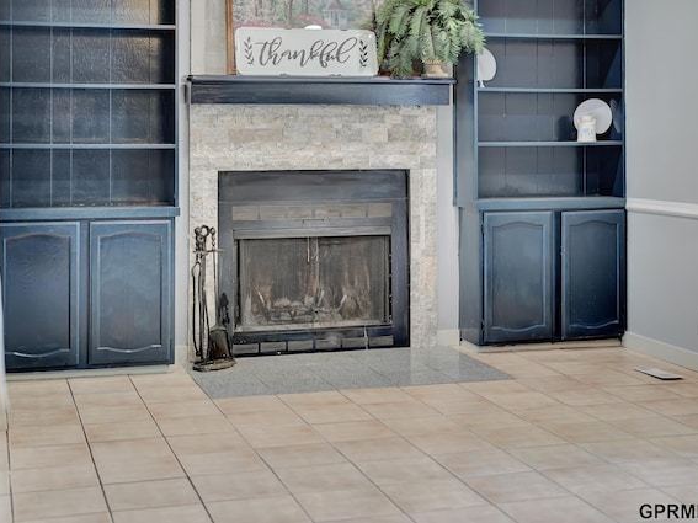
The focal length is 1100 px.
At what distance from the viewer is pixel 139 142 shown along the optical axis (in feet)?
20.6

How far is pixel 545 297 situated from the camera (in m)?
6.72

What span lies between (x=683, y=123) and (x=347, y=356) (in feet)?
7.65

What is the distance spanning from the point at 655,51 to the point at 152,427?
3665 mm

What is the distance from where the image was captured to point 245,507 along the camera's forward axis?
12.4ft

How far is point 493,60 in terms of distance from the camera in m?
6.78

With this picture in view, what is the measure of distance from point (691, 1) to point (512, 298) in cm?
197

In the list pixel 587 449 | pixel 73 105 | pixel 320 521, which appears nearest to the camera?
pixel 320 521

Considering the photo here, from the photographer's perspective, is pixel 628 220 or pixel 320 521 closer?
pixel 320 521

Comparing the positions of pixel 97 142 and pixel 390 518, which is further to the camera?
pixel 97 142

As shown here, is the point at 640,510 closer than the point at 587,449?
Yes

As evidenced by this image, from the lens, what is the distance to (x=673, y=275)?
6324mm

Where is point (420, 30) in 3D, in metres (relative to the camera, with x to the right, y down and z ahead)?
(0.41, -1.32, 6.26)

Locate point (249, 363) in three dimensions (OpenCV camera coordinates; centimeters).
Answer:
(-57, 59, 631)

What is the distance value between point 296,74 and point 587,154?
2067 mm

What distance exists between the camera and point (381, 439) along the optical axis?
4679 millimetres

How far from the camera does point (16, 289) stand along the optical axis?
577cm

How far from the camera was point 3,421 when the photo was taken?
4874 mm

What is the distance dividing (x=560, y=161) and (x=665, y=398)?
2095 millimetres

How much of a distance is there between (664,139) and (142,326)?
3.17 m

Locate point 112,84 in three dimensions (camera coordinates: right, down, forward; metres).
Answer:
(-1.30, -0.98, 6.01)

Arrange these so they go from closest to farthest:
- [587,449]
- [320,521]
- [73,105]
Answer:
[320,521] → [587,449] → [73,105]

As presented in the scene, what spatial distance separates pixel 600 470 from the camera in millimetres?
4215
